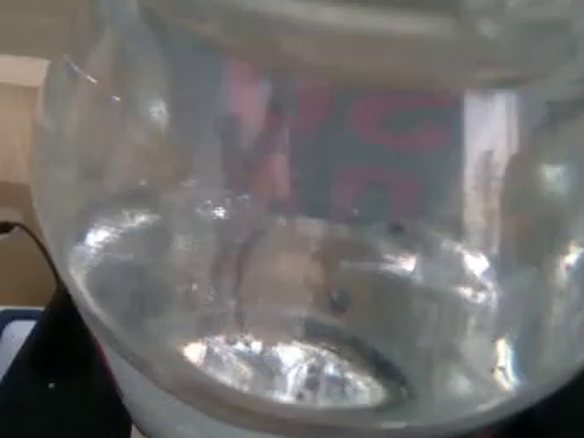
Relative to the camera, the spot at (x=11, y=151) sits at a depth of 67.1 centimetres.
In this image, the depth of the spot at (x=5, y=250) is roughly 61.8 centimetres.
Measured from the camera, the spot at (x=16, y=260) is 61.0 centimetres away.
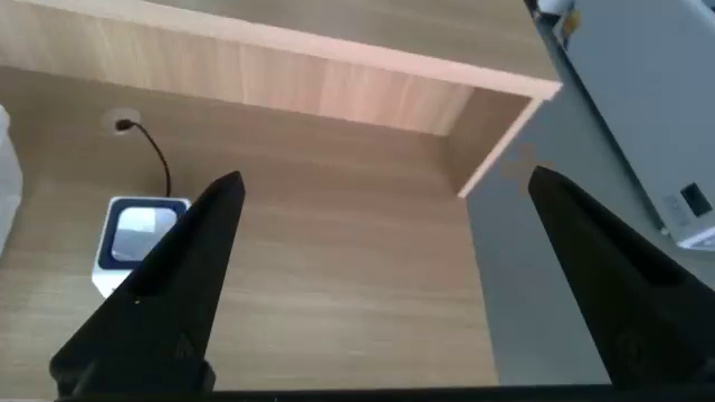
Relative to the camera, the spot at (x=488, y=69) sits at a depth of 41.1 centimetres.
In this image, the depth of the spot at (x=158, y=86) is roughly 61.9 centimetres.
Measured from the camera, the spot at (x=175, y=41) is 54.9 centimetres away.
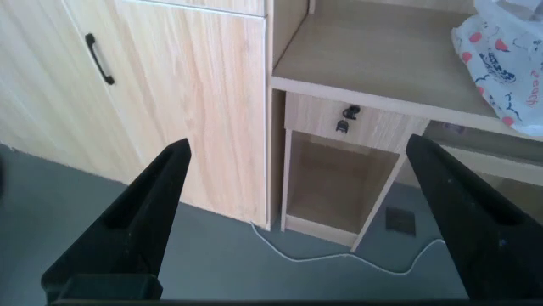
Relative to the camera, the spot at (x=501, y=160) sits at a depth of 58.4 centimetres.
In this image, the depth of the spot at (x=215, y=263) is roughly 101.8 centimetres.
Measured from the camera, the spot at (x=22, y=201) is 110.0 centimetres away.
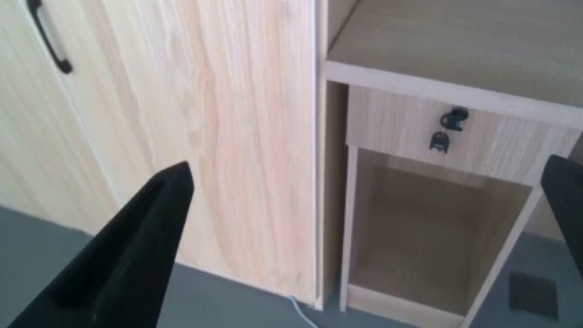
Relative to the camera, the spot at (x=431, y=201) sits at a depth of 113.2 centimetres.
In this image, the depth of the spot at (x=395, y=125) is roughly 62.3 centimetres.
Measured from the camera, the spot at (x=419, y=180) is 116.7 centimetres away.
